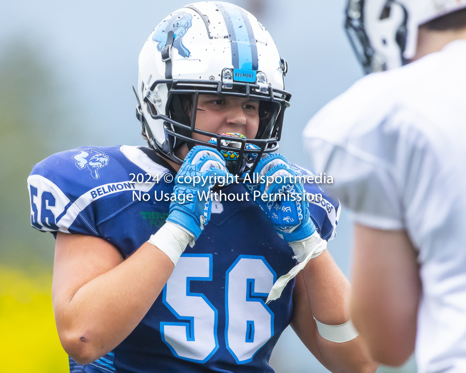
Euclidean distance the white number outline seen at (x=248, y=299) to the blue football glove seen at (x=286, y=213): 0.6 feet
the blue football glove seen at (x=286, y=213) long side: 0.7 feet
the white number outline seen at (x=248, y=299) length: 0.7 feet
